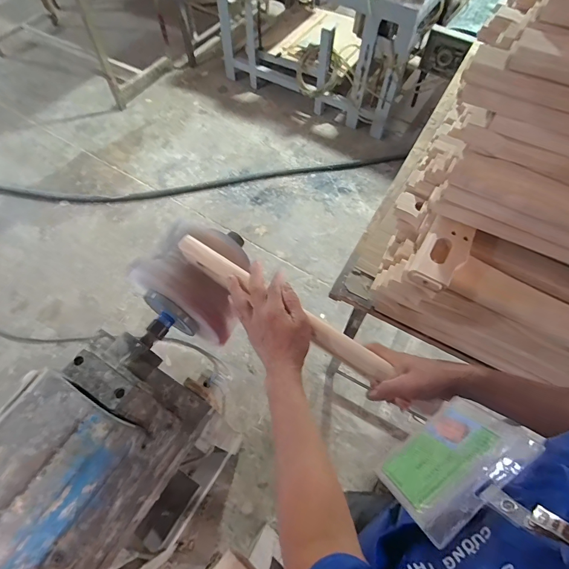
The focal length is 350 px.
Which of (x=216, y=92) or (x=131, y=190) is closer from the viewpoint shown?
(x=131, y=190)

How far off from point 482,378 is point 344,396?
1046mm

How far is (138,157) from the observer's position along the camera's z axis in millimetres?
2117

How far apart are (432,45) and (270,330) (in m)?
1.704

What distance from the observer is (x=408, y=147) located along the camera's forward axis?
2.292m

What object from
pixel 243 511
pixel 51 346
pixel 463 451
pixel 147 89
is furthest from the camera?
pixel 147 89

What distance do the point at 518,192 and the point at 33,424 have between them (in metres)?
0.814

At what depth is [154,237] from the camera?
1.824 metres

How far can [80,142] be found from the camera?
2118 millimetres

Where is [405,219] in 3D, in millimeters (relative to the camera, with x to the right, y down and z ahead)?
(266, -143, 775)

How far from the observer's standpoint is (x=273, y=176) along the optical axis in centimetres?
207.8

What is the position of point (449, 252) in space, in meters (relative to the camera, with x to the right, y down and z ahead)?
(0.279, -0.055, 0.596)

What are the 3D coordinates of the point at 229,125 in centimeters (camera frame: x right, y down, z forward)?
(-35.4, -102.7, 227.4)

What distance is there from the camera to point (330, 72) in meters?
2.131

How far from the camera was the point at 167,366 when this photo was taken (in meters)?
1.491

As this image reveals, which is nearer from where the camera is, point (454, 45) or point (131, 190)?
point (454, 45)

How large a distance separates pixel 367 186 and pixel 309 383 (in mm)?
1202

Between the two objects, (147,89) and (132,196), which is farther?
(147,89)

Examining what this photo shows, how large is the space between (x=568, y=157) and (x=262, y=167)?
173.2cm

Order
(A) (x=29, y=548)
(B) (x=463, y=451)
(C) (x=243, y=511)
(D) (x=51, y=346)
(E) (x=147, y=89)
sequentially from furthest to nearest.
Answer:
(E) (x=147, y=89) → (D) (x=51, y=346) → (C) (x=243, y=511) → (A) (x=29, y=548) → (B) (x=463, y=451)

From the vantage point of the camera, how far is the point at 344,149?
2280mm

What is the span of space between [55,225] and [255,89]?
1.552m

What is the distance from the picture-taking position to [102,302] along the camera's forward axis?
1.638 metres
